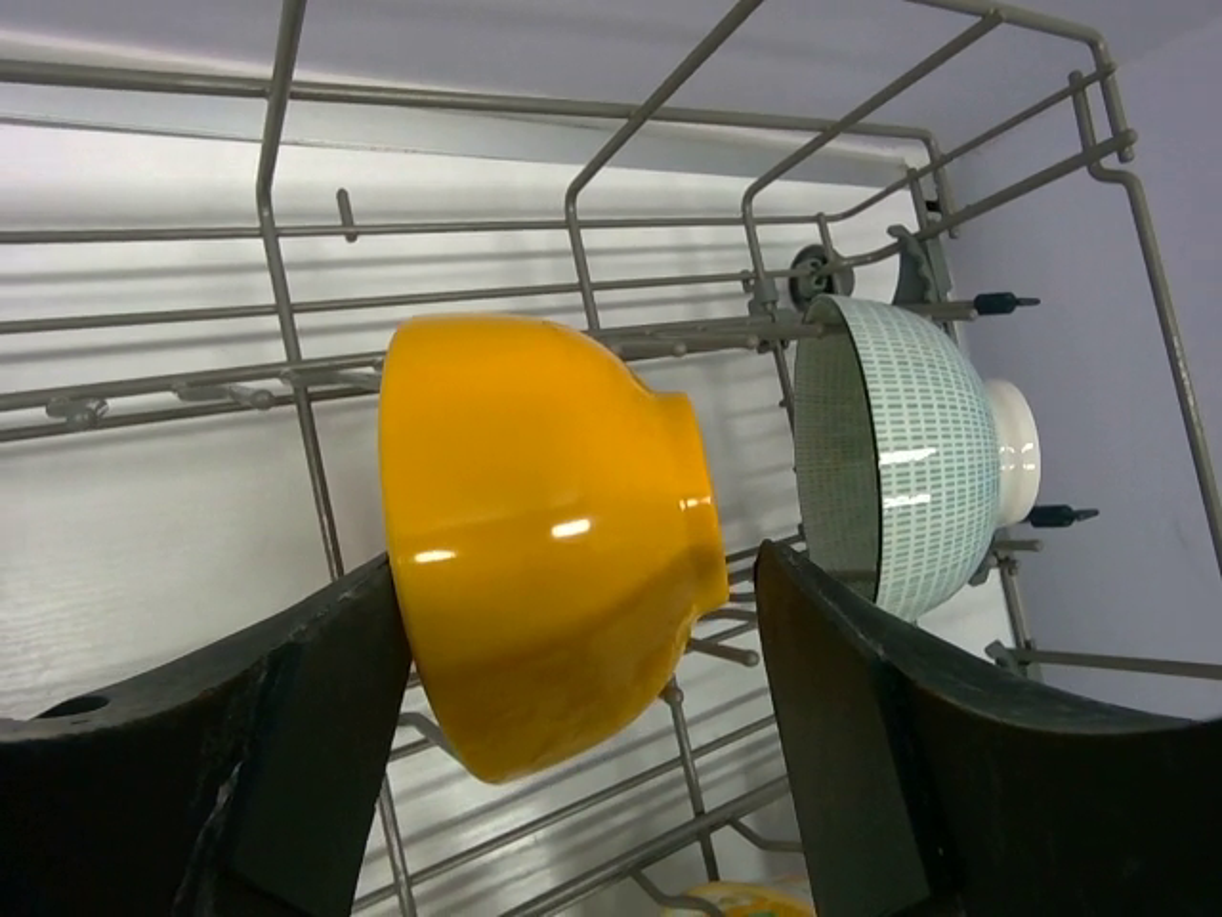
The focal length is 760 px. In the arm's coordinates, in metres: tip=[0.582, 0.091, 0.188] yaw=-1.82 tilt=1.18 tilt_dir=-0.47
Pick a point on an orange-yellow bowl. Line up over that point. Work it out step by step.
Orange-yellow bowl: pixel (537, 480)
Where the gripper would land: (588, 561)
Error right in the picture ≈ -0.012 m
Error up in the picture ≈ 0.015 m
Picture right, in the arm's axes = (cos(yaw), sin(yaw)) = (cos(-1.82), sin(-1.82)) = (-0.247, -0.969)
Picture up, in the arm's axes = (-sin(yaw), cos(yaw)) = (0.969, -0.247)
Move = error right × picture right + error up × picture up = -0.012 × (-0.247, -0.969) + 0.015 × (0.969, -0.247) = (0.017, 0.008) m
Target = tip + move = (0.582, 0.091) + (0.017, 0.008) = (0.599, 0.099) m
Length of the move = √(0.017² + 0.008²) = 0.019 m
Lined up already (within 0.02 m)? 0.019 < 0.02, so yes
